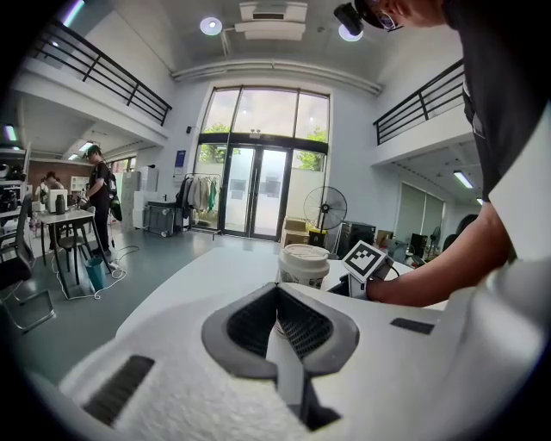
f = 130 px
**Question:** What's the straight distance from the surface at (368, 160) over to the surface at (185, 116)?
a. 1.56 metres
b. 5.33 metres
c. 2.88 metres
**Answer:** b

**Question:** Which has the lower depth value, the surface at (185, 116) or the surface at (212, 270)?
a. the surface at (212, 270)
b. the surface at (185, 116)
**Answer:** a

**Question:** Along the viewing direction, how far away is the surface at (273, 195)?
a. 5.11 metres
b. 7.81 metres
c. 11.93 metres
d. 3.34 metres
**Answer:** d

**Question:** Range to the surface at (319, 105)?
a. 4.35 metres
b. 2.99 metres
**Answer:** b

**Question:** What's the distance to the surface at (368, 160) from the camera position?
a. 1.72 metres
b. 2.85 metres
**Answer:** b

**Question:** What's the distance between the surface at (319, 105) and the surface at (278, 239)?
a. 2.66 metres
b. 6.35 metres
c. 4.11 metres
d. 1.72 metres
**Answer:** c

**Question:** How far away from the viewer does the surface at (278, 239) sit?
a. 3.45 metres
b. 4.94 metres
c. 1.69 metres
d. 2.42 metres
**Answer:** a

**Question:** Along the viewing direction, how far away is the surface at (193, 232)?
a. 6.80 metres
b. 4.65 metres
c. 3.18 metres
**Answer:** c

